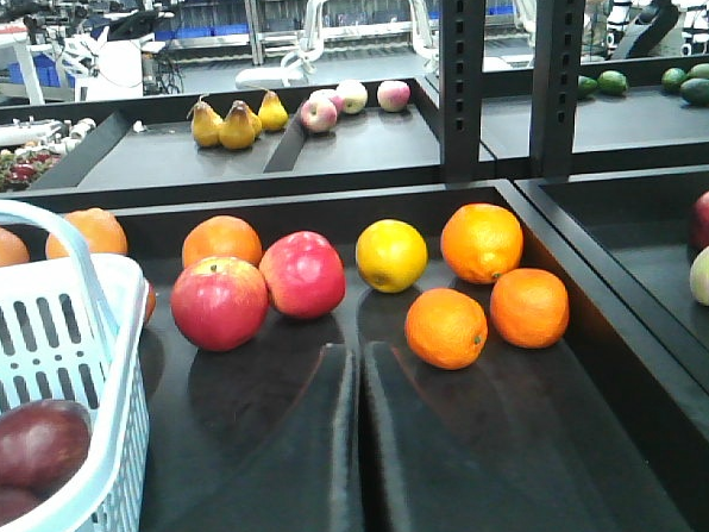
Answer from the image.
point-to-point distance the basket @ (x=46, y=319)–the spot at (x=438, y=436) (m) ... 0.483
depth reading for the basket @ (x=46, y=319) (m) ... 0.491
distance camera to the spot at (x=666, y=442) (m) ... 0.421
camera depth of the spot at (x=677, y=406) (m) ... 0.406
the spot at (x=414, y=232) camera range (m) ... 0.677
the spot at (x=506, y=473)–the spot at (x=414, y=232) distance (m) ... 0.302
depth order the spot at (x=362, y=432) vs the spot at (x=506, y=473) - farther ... spot at (x=506, y=473)
